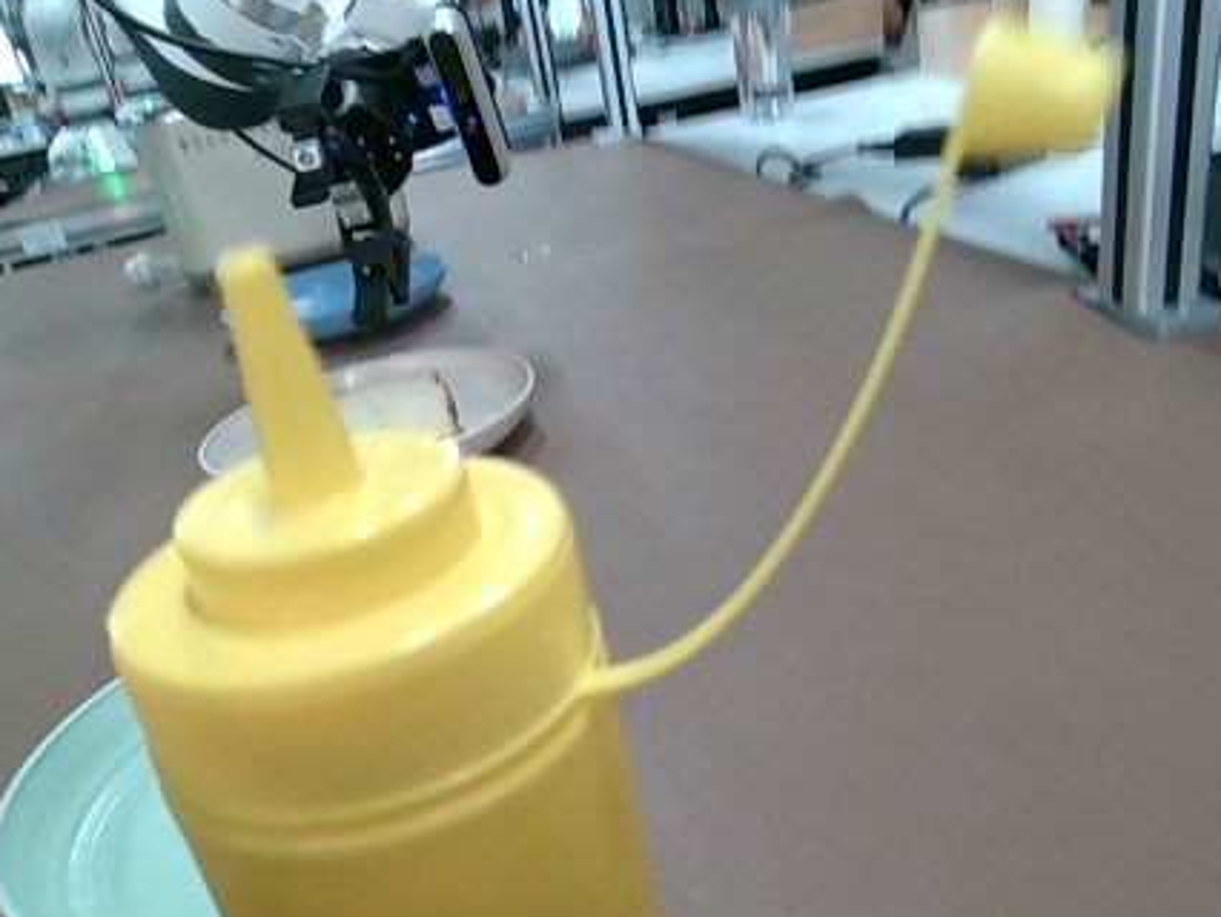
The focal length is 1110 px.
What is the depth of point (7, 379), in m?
0.990
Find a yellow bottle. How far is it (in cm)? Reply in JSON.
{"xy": [359, 643], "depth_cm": 11.8}
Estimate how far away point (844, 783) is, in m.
0.332
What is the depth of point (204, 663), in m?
0.121
